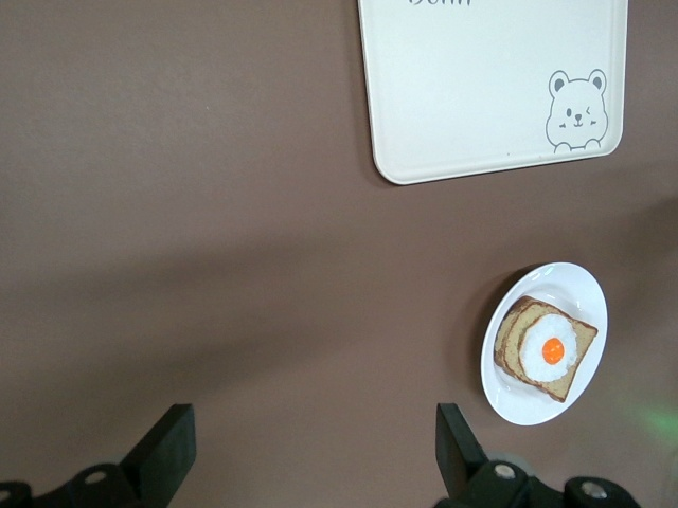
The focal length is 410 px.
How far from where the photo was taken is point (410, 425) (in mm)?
504

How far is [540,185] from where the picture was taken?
525 millimetres

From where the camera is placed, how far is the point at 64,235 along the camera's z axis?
1.082 ft

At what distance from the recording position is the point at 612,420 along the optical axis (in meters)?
0.673

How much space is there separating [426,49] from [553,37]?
184 millimetres

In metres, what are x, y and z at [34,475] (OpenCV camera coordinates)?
(-0.264, 0.186, 0.349)

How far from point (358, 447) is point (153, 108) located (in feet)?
1.354

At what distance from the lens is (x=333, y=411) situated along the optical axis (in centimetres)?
45.6

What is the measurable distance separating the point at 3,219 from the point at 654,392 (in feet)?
3.062

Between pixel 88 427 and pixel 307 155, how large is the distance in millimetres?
317

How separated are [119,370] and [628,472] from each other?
83.4 cm

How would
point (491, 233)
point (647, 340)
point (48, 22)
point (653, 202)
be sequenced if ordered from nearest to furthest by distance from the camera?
point (48, 22), point (491, 233), point (653, 202), point (647, 340)

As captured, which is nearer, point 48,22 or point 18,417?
point 48,22

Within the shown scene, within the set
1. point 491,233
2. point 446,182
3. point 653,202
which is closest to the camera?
point 446,182

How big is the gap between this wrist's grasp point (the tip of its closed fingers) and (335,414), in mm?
315

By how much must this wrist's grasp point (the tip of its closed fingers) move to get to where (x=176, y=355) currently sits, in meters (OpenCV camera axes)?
(-0.144, 0.028, 0.216)

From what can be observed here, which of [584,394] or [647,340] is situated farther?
[647,340]

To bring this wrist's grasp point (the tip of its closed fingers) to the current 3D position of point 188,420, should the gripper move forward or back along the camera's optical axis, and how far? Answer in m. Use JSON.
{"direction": "back", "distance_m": 0.019}

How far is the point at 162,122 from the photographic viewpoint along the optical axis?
1.130ft

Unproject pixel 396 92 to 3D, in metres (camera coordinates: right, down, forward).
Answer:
(0.056, -0.172, 0.423)

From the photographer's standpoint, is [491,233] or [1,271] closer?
[1,271]

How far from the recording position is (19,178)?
31.2 cm

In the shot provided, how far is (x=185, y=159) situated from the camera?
35.6 cm

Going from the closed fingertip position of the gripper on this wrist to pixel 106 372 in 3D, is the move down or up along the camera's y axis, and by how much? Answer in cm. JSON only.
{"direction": "down", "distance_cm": 3.8}

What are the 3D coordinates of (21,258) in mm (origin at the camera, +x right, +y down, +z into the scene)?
(-254, 0, 321)

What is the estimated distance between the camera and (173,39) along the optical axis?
0.338 metres

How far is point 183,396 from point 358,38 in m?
0.385
